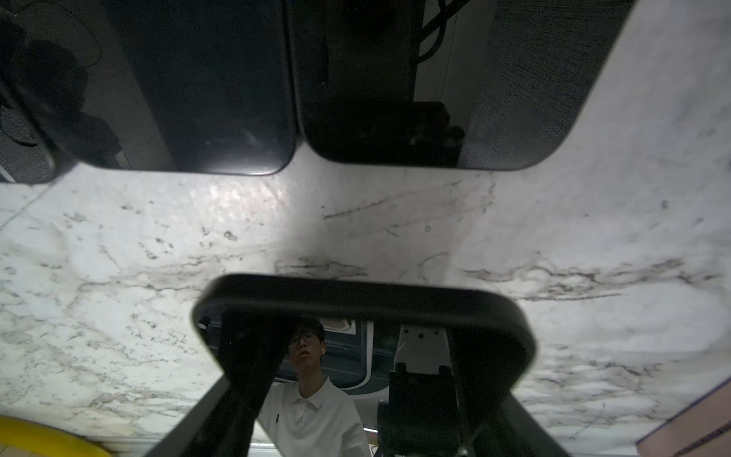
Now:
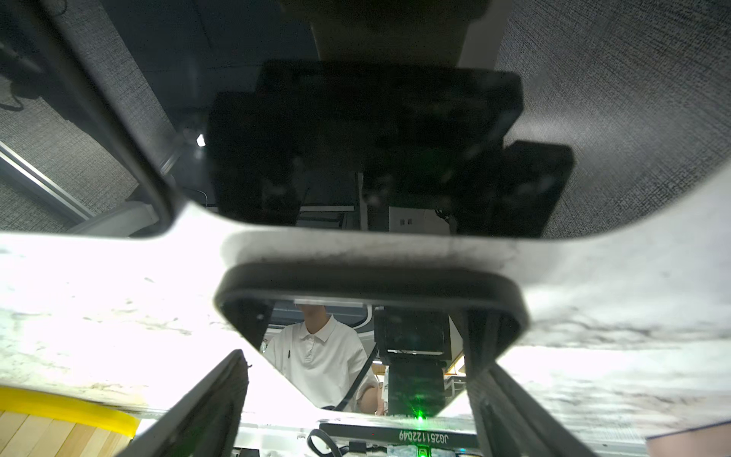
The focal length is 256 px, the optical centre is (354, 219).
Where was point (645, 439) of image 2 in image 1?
[636, 444]
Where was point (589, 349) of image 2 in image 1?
[557, 301]
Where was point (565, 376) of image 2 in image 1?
[546, 341]
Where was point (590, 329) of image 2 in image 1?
[553, 275]
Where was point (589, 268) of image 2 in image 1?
[539, 211]
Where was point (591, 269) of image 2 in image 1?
[541, 212]
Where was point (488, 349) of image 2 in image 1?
on the gripper
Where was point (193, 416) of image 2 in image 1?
on the gripper
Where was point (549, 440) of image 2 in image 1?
on the gripper
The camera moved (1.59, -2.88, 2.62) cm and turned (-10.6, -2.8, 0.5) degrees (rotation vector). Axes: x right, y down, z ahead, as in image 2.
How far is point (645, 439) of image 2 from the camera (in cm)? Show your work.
Match in image 1: (636, 444)
Lens distortion: small, but non-square pixels can throw off triangulation
Estimated depth ≈ 19.3 cm
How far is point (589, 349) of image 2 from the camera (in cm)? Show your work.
Match in image 1: (557, 301)
Lens distortion: small
Corrected for the turn = (557, 301) rotated by (10.6, 2.8, -0.5) degrees = (570, 252)
Shift in y = 252 - 349 = -97 px
Pixels from centre = 252 - 219 = 33 px
Depth = (focal length × move down - pixels from centre × move ahead) / shift = (256 × (-2.88) - 33 × 2.62) / (-97) = (-737.28 - 86.46) / (-97) = -823.74 / (-97) = 8.5 cm
